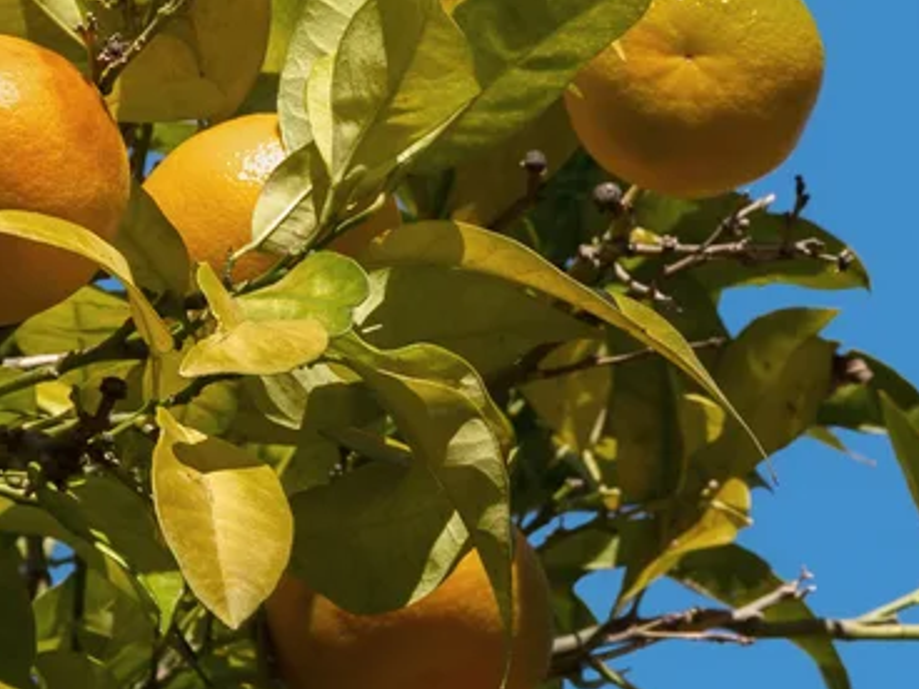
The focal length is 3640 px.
Operator: What distance separates the yellow-green leaf @ column 221, row 520 from the camera?
Robot: 79.2 centimetres.
Operator: 50 centimetres — is the cluster of orange fruit @ column 702, row 8 closer than that to the camera? Yes or no?
Robot: No.
Operator: Quick sanity check: the green leaf @ column 543, row 283 more than 100 centimetres out from the camera? Yes or no?
Robot: No.
Operator: Checking: how far is the surface at column 732, row 6 from my camera right now?
Robot: 94.4 centimetres.
Operator: How far into the scene is the surface at column 353, row 151, counting from the camera?
Robot: 86.1 centimetres.
Operator: Find the depth of the surface at column 255, row 660.
Robot: 102.9 centimetres.
Operator: Give me the depth of the surface at column 325, row 657.
Robot: 98.7 centimetres.
